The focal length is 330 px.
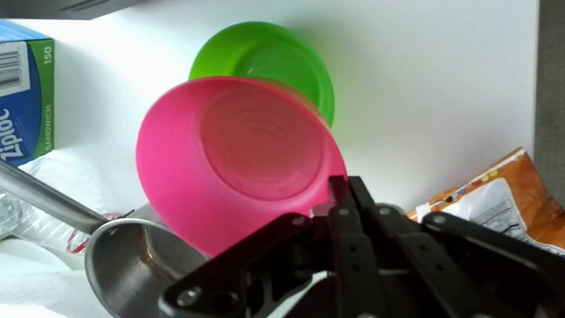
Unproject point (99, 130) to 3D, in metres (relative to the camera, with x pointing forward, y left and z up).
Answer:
(0.356, 0.197, 0.031)

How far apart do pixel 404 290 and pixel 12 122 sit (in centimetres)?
37.6

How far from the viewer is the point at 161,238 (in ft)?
1.275

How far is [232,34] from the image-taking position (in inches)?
9.91

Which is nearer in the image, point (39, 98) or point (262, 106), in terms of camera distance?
point (262, 106)

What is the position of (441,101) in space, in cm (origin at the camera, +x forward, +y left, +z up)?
(26.0, -12.6, 4.6)

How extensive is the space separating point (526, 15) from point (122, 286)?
0.442 m

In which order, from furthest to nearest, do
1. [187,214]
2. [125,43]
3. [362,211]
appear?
[125,43]
[187,214]
[362,211]

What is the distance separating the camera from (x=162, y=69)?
312mm

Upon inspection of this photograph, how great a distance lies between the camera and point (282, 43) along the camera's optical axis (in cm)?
26.3

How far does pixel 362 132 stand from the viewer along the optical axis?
28.5cm

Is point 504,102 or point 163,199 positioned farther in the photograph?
point 504,102

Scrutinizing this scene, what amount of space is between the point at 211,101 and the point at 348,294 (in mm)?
142

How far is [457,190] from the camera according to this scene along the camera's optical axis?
0.844ft

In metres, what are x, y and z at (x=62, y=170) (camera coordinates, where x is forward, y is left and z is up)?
(0.368, 0.245, -0.013)

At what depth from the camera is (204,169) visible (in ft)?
0.698

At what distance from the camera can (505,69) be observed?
9.51 inches

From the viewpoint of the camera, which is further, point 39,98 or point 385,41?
point 39,98

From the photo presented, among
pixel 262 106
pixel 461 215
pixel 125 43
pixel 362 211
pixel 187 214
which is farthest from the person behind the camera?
pixel 125 43

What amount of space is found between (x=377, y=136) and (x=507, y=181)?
100 millimetres

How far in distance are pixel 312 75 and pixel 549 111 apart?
0.925 m

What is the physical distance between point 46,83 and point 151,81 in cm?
11.3

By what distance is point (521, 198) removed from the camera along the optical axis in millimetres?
237
